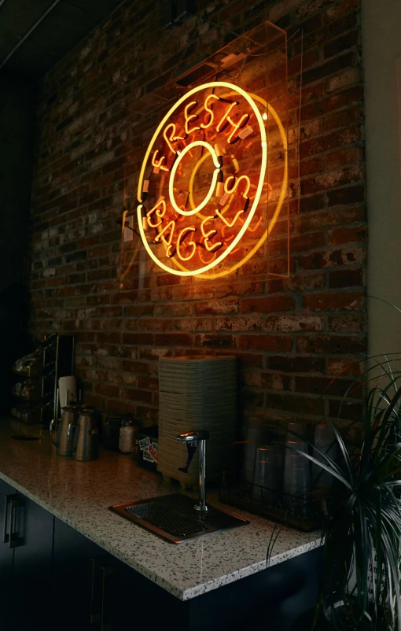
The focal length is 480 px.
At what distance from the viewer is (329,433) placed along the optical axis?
1.52m

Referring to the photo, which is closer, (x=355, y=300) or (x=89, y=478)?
(x=355, y=300)

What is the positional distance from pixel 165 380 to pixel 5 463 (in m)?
0.86

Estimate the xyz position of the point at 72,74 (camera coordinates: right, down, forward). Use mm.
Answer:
(-921, -1736, 3426)

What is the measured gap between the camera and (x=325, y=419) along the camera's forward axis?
5.35 ft

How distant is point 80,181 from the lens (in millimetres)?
3217

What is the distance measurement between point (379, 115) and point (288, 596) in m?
1.52

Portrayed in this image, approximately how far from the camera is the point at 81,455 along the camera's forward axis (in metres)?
2.17

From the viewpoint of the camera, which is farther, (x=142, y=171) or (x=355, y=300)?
(x=142, y=171)

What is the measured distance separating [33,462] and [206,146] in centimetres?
158

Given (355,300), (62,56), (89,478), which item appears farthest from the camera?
(62,56)

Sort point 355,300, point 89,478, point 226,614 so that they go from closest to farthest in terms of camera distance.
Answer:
point 226,614
point 355,300
point 89,478

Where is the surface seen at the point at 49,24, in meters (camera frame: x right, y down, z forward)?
(-1.01, -1.95, 3.19)

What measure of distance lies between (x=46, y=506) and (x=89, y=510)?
0.53 ft

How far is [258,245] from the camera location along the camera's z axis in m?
1.90

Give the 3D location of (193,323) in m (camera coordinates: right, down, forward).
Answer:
(-0.03, 0.04, 2.22)

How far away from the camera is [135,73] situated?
109 inches

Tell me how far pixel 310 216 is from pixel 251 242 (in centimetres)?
27

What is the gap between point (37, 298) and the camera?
144 inches

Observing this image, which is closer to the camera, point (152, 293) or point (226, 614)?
point (226, 614)

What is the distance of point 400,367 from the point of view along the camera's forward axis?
59.0 inches

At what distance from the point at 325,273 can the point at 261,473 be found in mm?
725

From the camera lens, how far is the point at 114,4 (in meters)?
2.96
